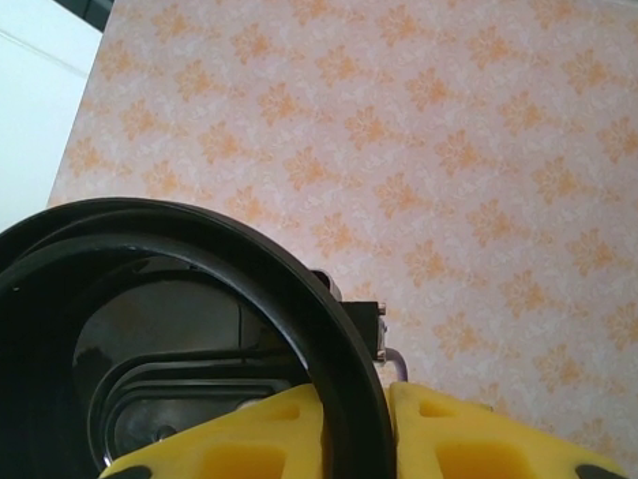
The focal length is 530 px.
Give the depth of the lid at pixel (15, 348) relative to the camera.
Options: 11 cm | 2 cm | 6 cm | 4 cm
11 cm
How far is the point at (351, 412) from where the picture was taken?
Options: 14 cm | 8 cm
8 cm
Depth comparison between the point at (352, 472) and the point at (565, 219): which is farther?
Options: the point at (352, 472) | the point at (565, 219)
the point at (565, 219)
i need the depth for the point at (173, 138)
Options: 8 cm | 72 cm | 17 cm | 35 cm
72 cm
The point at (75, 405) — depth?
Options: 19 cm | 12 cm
12 cm
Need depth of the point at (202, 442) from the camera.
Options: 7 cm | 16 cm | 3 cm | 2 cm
7 cm
